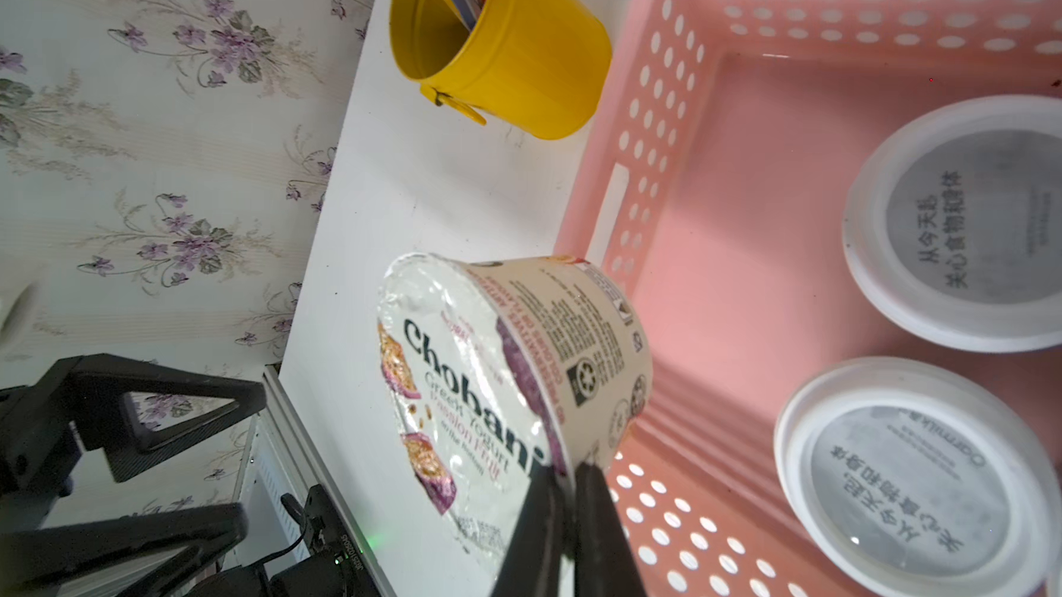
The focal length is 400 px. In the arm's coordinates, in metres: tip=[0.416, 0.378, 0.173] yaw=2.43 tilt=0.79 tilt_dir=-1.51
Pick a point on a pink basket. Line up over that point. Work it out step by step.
Pink basket: pixel (803, 35)
Spot straight below the gripper: (719, 374)
Error right in the image ≈ 0.046 m
Error up in the image ≈ 0.165 m
Image right, in the arm's axes = (cos(yaw), sin(yaw)) = (cos(2.43), sin(2.43)) = (-0.757, 0.653)
Image up, in the arm's axes = (-sin(yaw), cos(yaw)) = (-0.653, -0.757)
Move = error right × image right + error up × image up = 0.046 × (-0.757, 0.653) + 0.165 × (-0.653, -0.757) = (-0.143, -0.095) m
New position = tip + move = (0.416, 0.378) + (-0.143, -0.095) = (0.273, 0.283) m
Distance to move = √((-0.143)² + (-0.095)²) = 0.172 m
Lined up before the move (within 0.02 m)? 0.172 ≥ 0.02, so no
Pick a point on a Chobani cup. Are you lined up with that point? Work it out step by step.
Chobani cup: pixel (514, 344)
Spot straight below the gripper: (719, 374)
Error right in the image ≈ -0.003 m
Error up in the image ≈ 0.033 m
Image right, in the arm's axes = (cos(yaw), sin(yaw)) = (cos(2.43), sin(2.43)) = (-0.757, 0.653)
Image up, in the arm's axes = (-sin(yaw), cos(yaw)) = (-0.653, -0.757)
Move = error right × image right + error up × image up = -0.003 × (-0.757, 0.653) + 0.033 × (-0.653, -0.757) = (-0.019, -0.027) m
New position = tip + move = (0.416, 0.378) + (-0.019, -0.027) = (0.397, 0.351) m
Distance to move = √((-0.019)² + (-0.027)²) = 0.033 m
Lined up (within 0.02 m)? 0.033 ≥ 0.02, so no
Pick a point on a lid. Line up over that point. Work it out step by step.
Lid: pixel (918, 473)
Spot straight below the gripper: (719, 374)
Error right in the image ≈ 0.076 m
Error up in the image ≈ -0.008 m
Image right, in the arm's axes = (cos(yaw), sin(yaw)) = (cos(2.43), sin(2.43)) = (-0.757, 0.653)
Image up, in the arm's axes = (-sin(yaw), cos(yaw)) = (-0.653, -0.757)
Move = error right × image right + error up × image up = 0.076 × (-0.757, 0.653) + (-0.008) × (-0.653, -0.757) = (-0.052, 0.056) m
New position = tip + move = (0.416, 0.378) + (-0.052, 0.056) = (0.364, 0.434) m
Distance to move = √((-0.052)² + 0.056²) = 0.076 m
Lined up before the move (within 0.02 m)? 0.076 ≥ 0.02, so no
